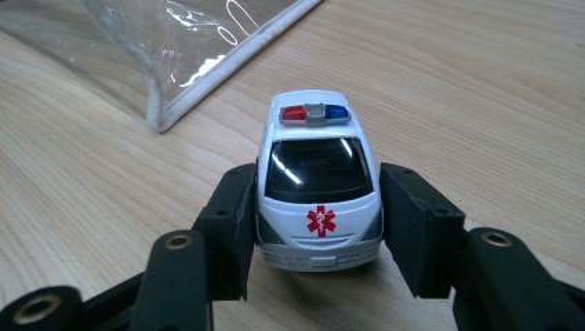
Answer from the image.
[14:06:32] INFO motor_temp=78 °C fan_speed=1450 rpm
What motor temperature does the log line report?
78 °C
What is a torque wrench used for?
It is used to tighten a bolt or nut to a set torque.
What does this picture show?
A white toy ambulance car sits between two black gripper jaws on a light wood-grain surface, with a clear plastic item with white edging behind it.
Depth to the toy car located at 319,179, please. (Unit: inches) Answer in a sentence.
Relative to the camera, the toy car located at 319,179 sits at a depth of 3.3 inches.
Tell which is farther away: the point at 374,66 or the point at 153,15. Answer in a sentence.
In terms of distance to the camera, between the point at 374,66 and the point at 153,15 the larger belongs to the point at 153,15.
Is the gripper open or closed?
Partly open, around a toy car
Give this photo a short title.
Toy ambulance between gripper jaws
